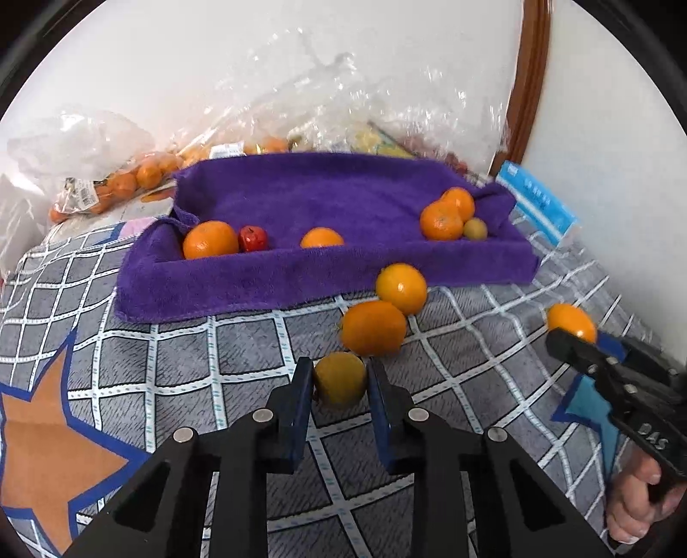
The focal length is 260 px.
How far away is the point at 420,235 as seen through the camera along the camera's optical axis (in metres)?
0.240

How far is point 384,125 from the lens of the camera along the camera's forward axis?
336 mm

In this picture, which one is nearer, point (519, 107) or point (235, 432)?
point (235, 432)

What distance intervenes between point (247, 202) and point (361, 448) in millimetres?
244

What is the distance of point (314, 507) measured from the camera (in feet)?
0.283

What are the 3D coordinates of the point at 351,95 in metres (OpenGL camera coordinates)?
(0.019, 0.308, -0.313)

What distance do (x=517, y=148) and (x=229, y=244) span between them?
715mm

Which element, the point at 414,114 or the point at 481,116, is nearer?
the point at 414,114

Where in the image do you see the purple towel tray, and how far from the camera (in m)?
[301, 271], 0.154 m

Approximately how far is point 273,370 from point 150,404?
0.240ft

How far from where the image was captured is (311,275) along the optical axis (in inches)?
6.22

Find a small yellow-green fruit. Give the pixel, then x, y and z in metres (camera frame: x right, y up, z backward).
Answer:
(340, 379), at (0.001, -0.033, -0.106)

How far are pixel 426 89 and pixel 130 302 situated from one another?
409 mm

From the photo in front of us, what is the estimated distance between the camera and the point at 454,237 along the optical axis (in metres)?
0.220

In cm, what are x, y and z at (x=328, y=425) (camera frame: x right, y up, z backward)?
(-0.5, -6.2, -11.8)

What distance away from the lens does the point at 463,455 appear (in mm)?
61

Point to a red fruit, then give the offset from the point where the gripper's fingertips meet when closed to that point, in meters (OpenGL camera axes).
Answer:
[252,238], offset (-0.062, 0.078, -0.050)

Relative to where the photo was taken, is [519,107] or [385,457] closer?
[385,457]

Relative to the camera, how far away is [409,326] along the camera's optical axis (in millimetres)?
170

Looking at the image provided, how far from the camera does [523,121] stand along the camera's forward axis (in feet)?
1.400

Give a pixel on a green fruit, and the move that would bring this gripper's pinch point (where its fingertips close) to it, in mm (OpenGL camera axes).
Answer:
(475, 228), offset (139, 105, -105)
